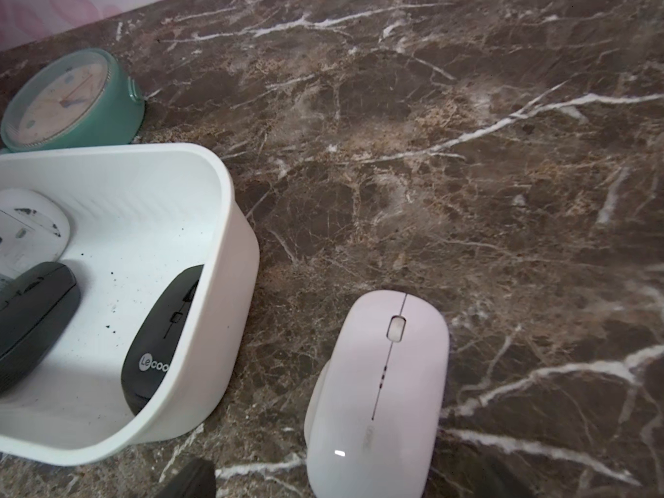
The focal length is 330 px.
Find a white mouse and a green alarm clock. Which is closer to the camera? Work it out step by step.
White mouse: at (372, 417), depth ≈ 15.0 cm
Green alarm clock: at (79, 104), depth ≈ 30.6 cm
Compare the depths: 15.0 < 30.6
Answer: white mouse
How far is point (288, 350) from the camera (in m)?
0.206
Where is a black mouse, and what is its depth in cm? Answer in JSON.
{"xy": [7, 336], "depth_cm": 22.3}
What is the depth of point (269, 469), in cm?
18.3
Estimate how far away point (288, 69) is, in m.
0.309
